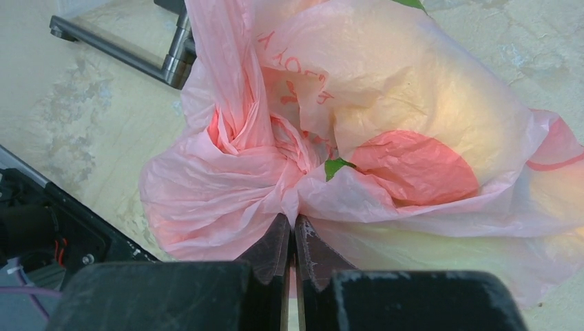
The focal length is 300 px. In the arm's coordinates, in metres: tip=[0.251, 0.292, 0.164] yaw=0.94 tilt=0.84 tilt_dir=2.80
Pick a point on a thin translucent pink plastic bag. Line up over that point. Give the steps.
Thin translucent pink plastic bag: pixel (335, 78)
Where the gripper would land: (341, 193)
Error right in the image ≈ 0.023 m
Error up in the image ≈ 0.065 m
Image right, in the arm's axes = (cos(yaw), sin(yaw)) = (cos(0.94), sin(0.94)) = (0.590, 0.808)
Image up, in the arm's axes = (-sin(yaw), cos(yaw)) = (-0.808, 0.590)
Move = error right × image right + error up × image up = 0.023 × (0.590, 0.808) + 0.065 × (-0.808, 0.590) = (-0.039, 0.057) m
Target = tip + move = (0.251, 0.292) + (-0.039, 0.057) = (0.212, 0.349) m
Length of the move = √((-0.039)² + 0.057²) = 0.069 m
Lined up already (within 0.02 m)? 0.069 ≥ 0.02, so no
